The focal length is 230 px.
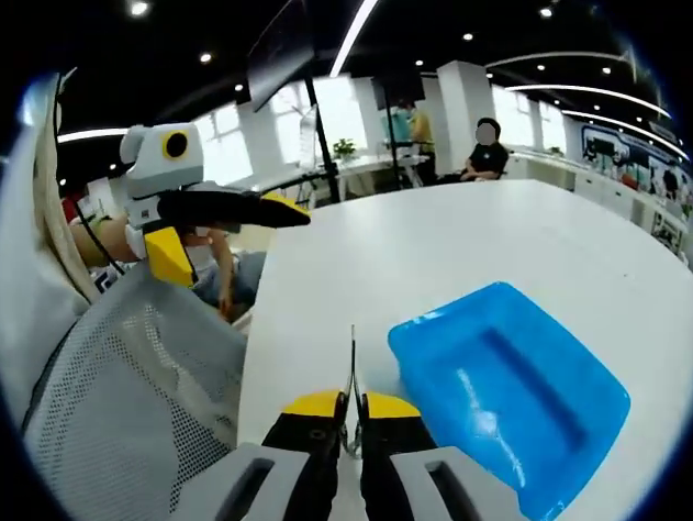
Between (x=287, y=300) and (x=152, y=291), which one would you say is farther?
(x=287, y=300)

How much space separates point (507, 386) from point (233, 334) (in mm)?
282

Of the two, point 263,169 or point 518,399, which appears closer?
point 518,399

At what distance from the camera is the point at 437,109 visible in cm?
340.8

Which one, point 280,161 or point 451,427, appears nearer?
point 451,427

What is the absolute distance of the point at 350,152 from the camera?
2802 mm

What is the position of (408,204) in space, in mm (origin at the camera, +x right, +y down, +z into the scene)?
(162, -149, 591)

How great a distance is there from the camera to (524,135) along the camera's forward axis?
3.448m

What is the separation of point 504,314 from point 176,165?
12.61 inches

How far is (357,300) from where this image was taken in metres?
0.277

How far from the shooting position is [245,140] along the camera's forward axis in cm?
338.7

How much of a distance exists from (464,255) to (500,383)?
0.219m

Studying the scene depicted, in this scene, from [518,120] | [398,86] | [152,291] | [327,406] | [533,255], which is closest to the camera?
[327,406]

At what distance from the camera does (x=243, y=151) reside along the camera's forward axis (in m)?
3.464

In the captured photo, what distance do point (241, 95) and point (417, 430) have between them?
4584 millimetres

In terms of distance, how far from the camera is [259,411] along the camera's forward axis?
0.524ft

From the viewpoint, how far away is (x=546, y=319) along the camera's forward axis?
122mm

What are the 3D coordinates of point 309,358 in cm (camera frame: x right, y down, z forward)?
(-3.7, 9.5, 20.9)

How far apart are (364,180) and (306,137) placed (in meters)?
2.011

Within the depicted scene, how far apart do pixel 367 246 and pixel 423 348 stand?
0.841 ft

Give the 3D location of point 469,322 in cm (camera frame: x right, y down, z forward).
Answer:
(10.6, 5.2, 17.5)

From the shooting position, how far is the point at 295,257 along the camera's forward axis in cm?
42.0

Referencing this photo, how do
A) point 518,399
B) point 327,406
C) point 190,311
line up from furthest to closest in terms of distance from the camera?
point 190,311 → point 518,399 → point 327,406
